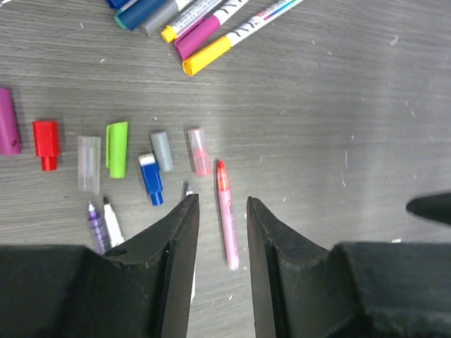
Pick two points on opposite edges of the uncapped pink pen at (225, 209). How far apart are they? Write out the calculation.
True span: about 10.7 cm
Endpoints: (219, 160), (234, 271)
Span in pixels = sqrt((234 - 219)^2 + (271 - 160)^2) = 112 px
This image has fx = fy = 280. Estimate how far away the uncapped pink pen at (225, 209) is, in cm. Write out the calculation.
Depth = focal length * true span / span in pixels = 280 * 10.7 / 112 = 26.8 cm
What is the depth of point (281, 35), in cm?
24.3
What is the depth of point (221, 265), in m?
0.27
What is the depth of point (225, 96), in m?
0.23
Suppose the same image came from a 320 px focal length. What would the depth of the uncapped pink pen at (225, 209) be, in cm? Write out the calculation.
Depth = focal length * true span / span in pixels = 320 * 10.7 / 112 = 30.6 cm
